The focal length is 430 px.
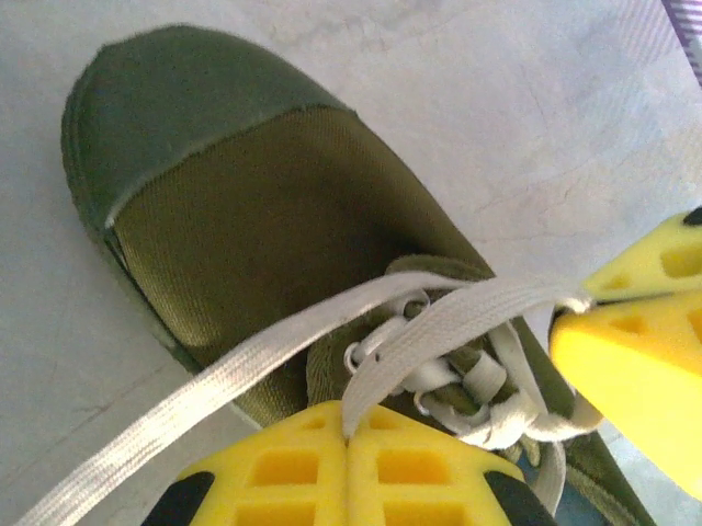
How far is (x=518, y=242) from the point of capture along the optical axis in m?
0.23

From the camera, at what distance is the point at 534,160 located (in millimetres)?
256

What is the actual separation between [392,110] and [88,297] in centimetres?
15.1

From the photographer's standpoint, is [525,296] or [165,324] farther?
[165,324]

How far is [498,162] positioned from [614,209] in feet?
0.37

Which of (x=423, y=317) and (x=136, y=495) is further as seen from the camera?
(x=136, y=495)

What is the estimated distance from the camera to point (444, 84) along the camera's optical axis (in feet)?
0.75

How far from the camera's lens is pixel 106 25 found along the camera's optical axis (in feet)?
0.48

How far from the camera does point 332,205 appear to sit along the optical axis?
0.422 feet

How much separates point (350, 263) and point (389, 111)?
108 mm

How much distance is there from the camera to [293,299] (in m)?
0.12

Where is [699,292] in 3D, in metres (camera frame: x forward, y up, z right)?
(0.081, -0.005, 0.067)

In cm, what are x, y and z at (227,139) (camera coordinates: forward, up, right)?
(11.6, 3.4, -3.2)

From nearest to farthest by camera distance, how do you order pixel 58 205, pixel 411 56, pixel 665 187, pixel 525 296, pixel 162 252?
pixel 525 296
pixel 162 252
pixel 58 205
pixel 411 56
pixel 665 187

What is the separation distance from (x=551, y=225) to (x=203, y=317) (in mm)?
215

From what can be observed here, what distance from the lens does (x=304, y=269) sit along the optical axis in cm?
11.9

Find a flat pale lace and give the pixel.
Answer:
(439,329)

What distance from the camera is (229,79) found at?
0.12 m
